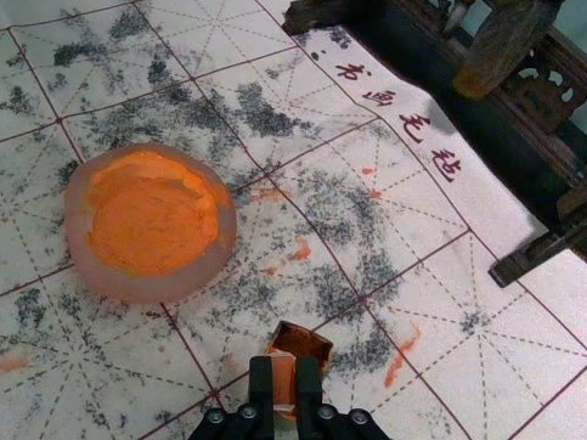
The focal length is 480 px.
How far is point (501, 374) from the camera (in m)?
0.262
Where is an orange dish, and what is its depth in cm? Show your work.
Position in the image: (151, 221)
Opposite edges: (66, 227), (234, 219)
Span in pixels = √((234 − 66)² + (227 − 219)²) = 168 px
True span ≈ 9.2 cm
Depth = focal length × true span / span in pixels = 480 × 9.2 / 168 = 26.3 cm
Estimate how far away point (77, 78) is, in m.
0.333
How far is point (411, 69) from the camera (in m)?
0.390
